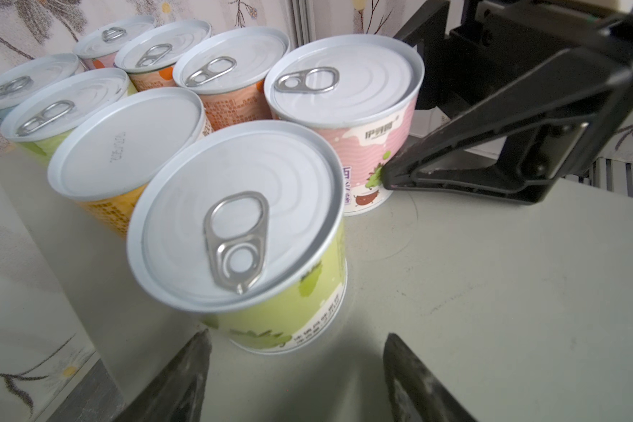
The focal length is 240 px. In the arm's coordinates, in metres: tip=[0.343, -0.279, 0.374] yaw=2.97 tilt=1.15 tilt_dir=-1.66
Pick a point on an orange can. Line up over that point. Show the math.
Orange can: pixel (221, 70)
Spot straight below the gripper: (293, 342)
Error right in the picture: about -0.037 m
Error up in the picture: about 0.131 m
Picture right, in the arm's axes = (cos(yaw), sin(yaw)) = (cos(2.97), sin(2.97)) = (-0.985, 0.171)
Picture up, in the arm's axes = (-sin(yaw), cos(yaw)) = (-0.171, -0.985)
Move = error right * picture right + error up * picture up = -0.037 * (-0.985, 0.171) + 0.131 * (-0.171, -0.985) = (0.014, -0.135) m
Target = tip + move = (0.343, -0.279) + (0.014, -0.135) = (0.357, -0.414) m
Distance to move = sqrt(0.014^2 + (-0.135)^2) = 0.136 m
Lined up before moving (within 0.02 m)? 0.136 >= 0.02, so no
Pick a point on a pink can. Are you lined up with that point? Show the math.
Pink can: pixel (344, 85)
Spot straight below the gripper: (293, 342)
Error right in the picture: about 0.031 m
Error up in the picture: about 0.094 m
Picture right, in the arm's axes = (cos(yaw), sin(yaw)) = (cos(2.97), sin(2.97)) = (-0.985, 0.171)
Picture up, in the arm's axes = (-sin(yaw), cos(yaw)) = (-0.171, -0.985)
Move = error right * picture right + error up * picture up = 0.031 * (-0.985, 0.171) + 0.094 * (-0.171, -0.985) = (-0.047, -0.087) m
Target = tip + move = (0.343, -0.279) + (-0.047, -0.087) = (0.296, -0.366) m
Distance to move = sqrt((-0.047)^2 + (-0.087)^2) = 0.099 m
Lined up (within 0.02 m)? 0.099 >= 0.02, so no
